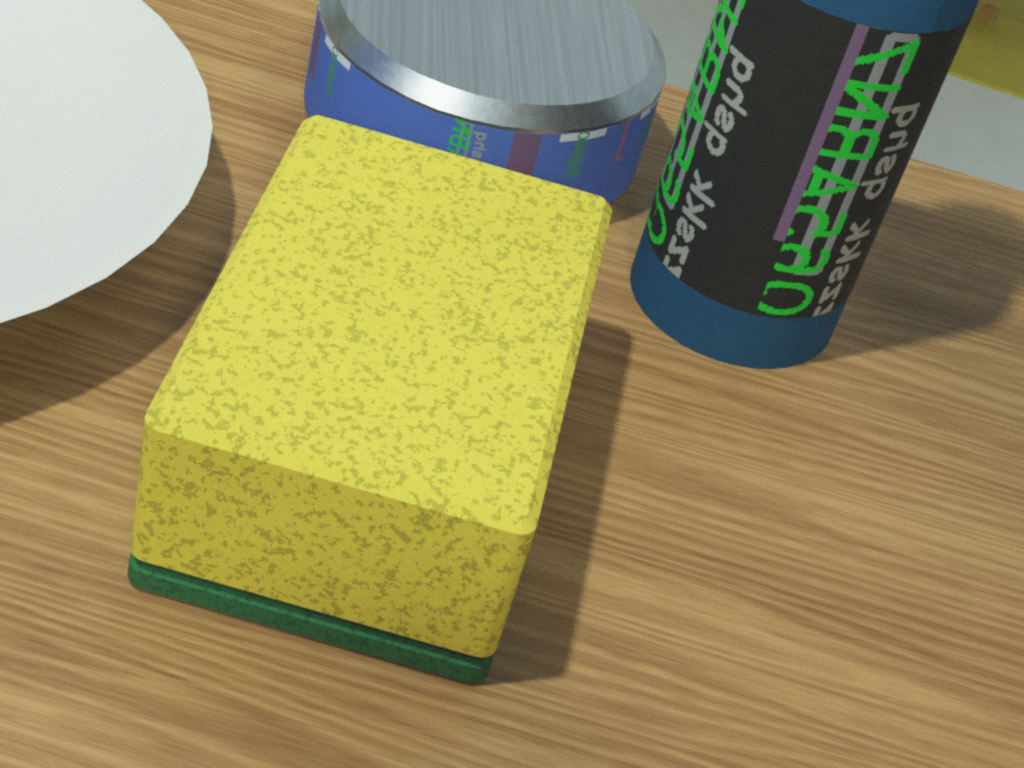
1. Give me the width of the sponge near [372, 401], please. I need it in inches. Number only.
2.6
2. So how far away from us is the can near [496, 81] in this picture, in inches? Number only.
15.3
3. Estimate the distance from the camera to the sponge near [372, 401]. I need it in inches. Number only.
11.5
4. Please compute the straight-line distance between the sponge near [372, 401] and the can near [496, 81]. I need it in inches. Number only.
4.8
